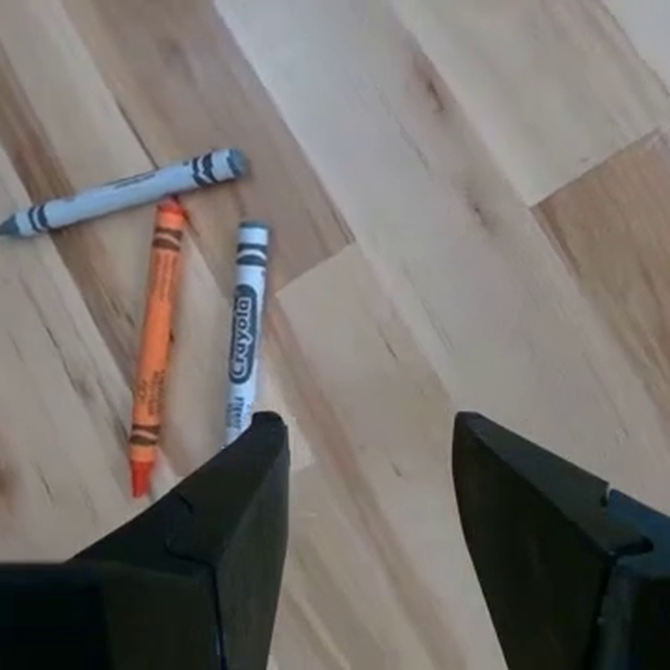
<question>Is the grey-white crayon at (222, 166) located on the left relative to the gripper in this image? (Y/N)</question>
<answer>Y</answer>
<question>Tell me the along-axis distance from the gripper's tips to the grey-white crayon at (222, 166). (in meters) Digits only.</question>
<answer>0.088</answer>
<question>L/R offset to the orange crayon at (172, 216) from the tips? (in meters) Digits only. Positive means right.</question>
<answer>-0.057</answer>
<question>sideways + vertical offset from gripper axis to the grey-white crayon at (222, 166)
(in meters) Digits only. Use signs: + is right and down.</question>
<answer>(-0.040, -0.040)</answer>
